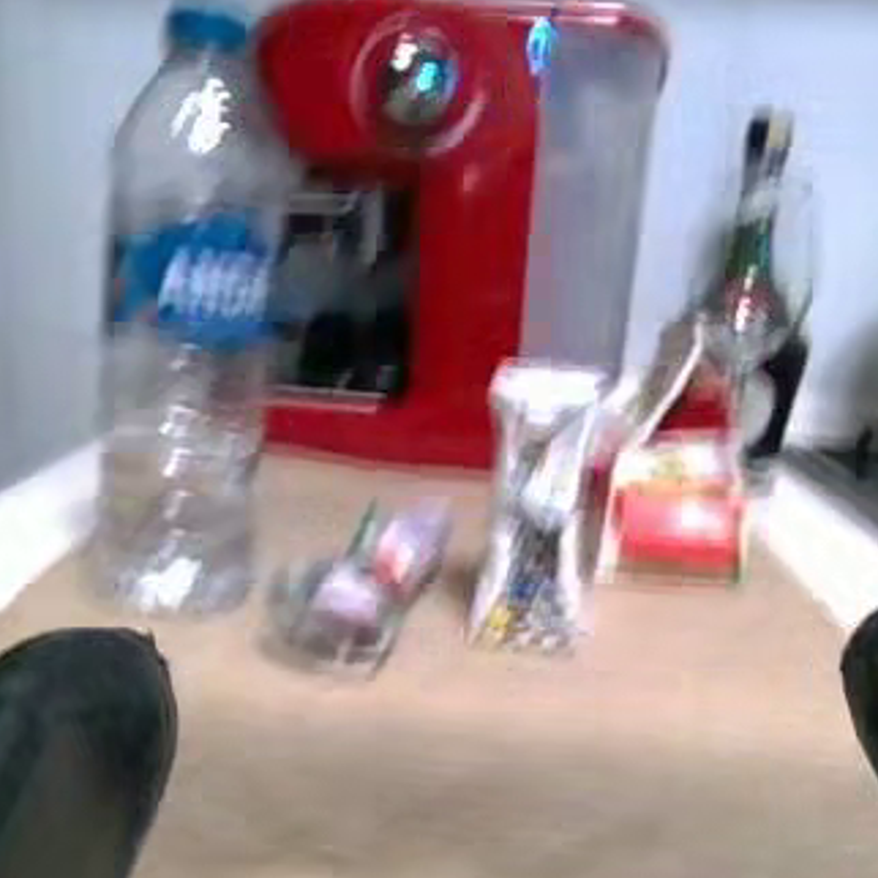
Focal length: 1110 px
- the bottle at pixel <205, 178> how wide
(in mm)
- It measures about 53 mm.
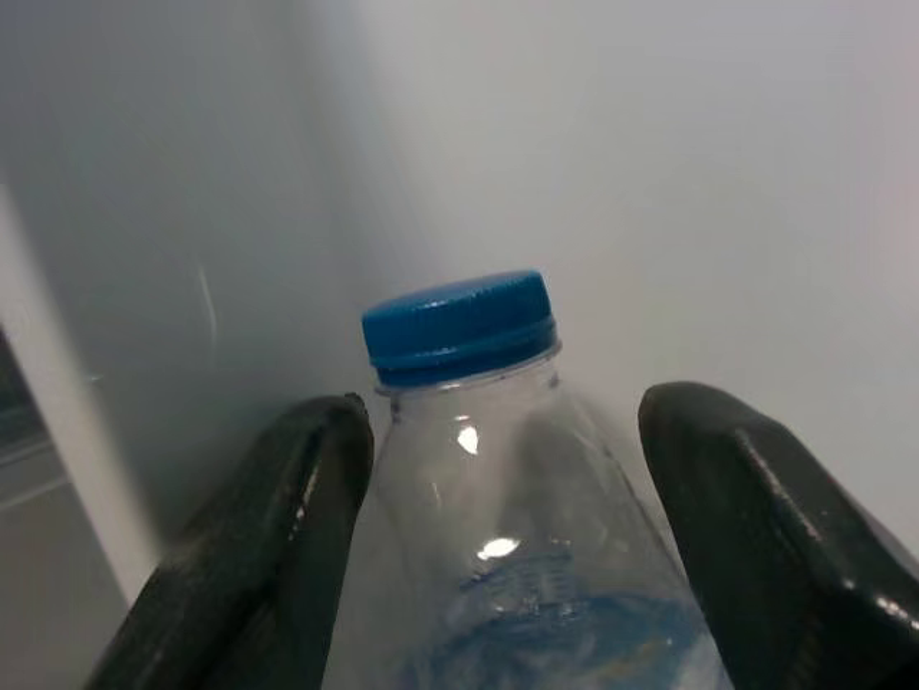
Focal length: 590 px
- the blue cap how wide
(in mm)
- It measures about 14 mm.
